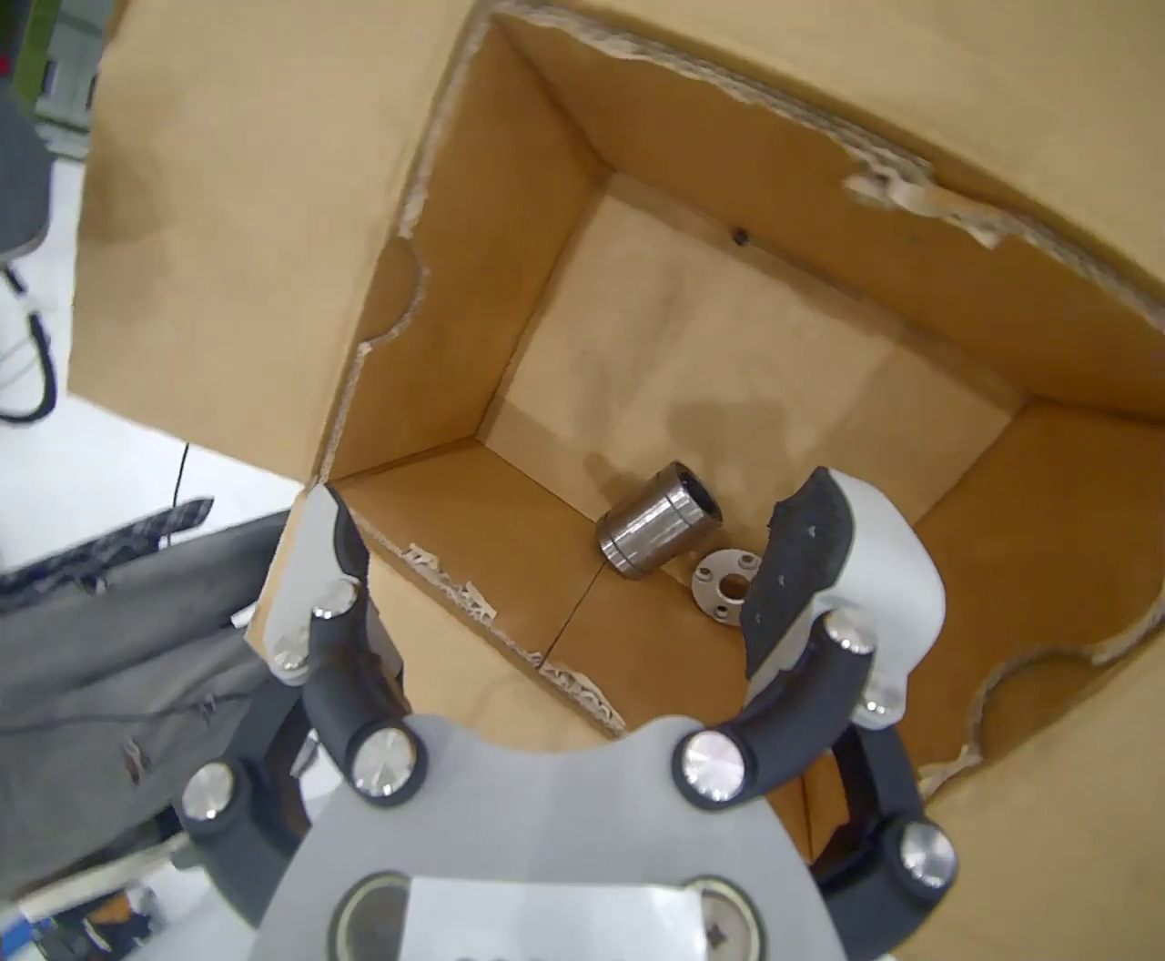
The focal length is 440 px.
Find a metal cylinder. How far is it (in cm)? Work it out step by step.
Position in the image: (673, 511)
Opposite edges: (609, 562), (705, 487)
Span in pixels = √((705 − 609)² + (562 − 487)²) = 122 px
Real span ≈ 8.1 cm
Depth = focal length × real span ÷ span in pixels = 440 × 8.1 ÷ 122 = 29.2 cm
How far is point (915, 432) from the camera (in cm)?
24.7
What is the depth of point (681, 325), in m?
0.28
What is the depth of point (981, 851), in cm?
13.7
